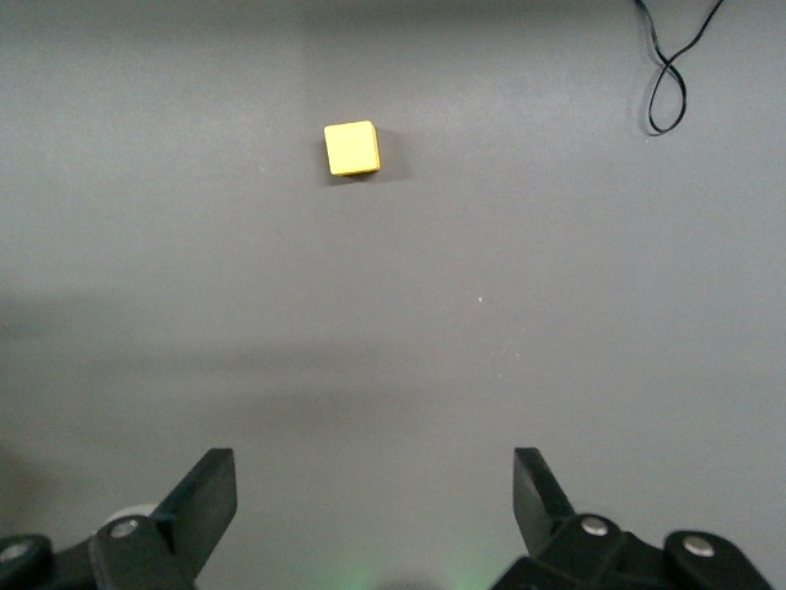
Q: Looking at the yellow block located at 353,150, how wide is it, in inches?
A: 2.0 in
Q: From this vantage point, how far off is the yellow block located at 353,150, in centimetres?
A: 50.0 cm
